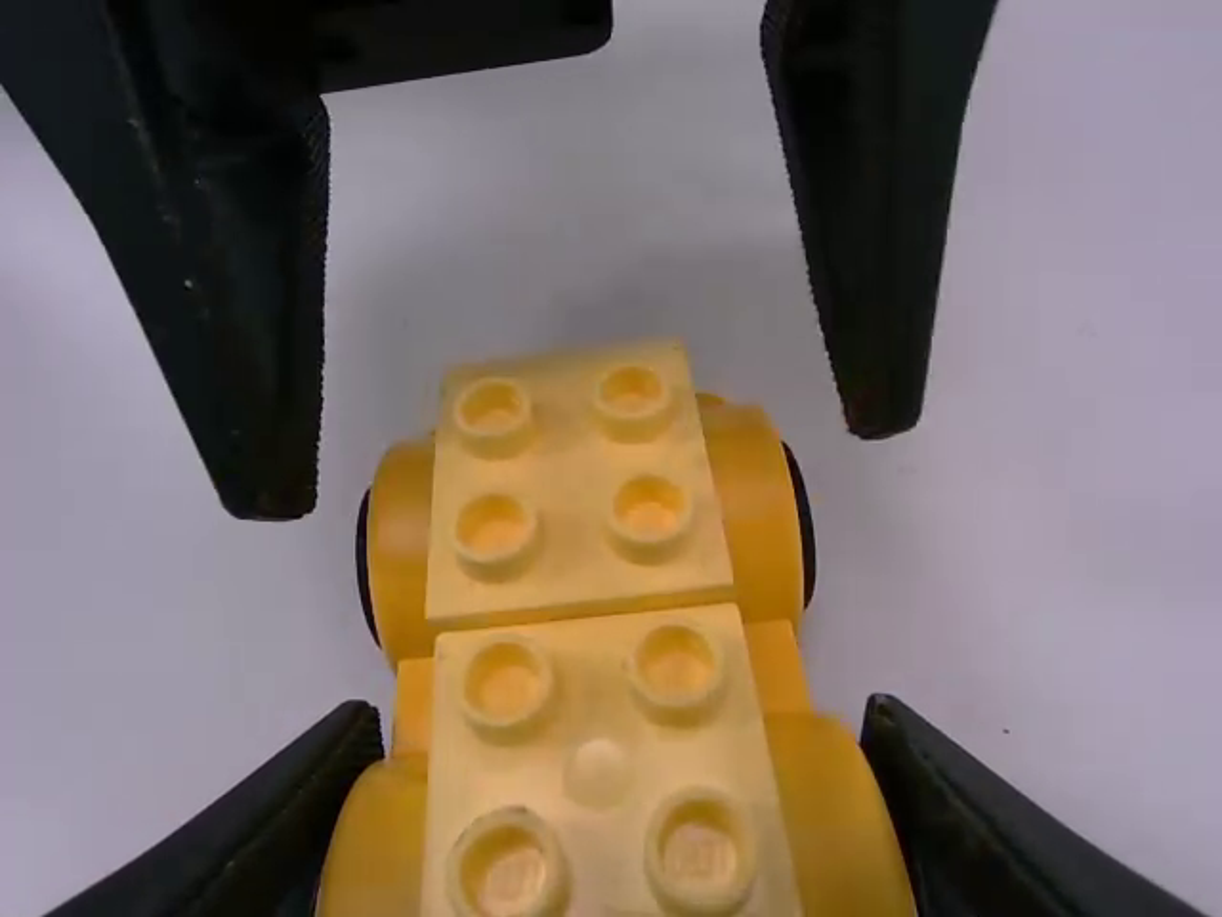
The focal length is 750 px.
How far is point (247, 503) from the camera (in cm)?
8.4
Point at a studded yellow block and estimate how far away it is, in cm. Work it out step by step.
Position in the image: (575, 497)
Edges: (433, 499), (710, 469)
Size in pixels = sqrt((710 - 433)^2 + (499 - 469)^2) = 279 px
Physical size: about 3.2 cm
Depth = focal length * physical size / size in pixels = 750 * 3.2 / 279 = 8.6 cm
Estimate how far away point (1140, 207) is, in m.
0.18
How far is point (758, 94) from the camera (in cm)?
22.2
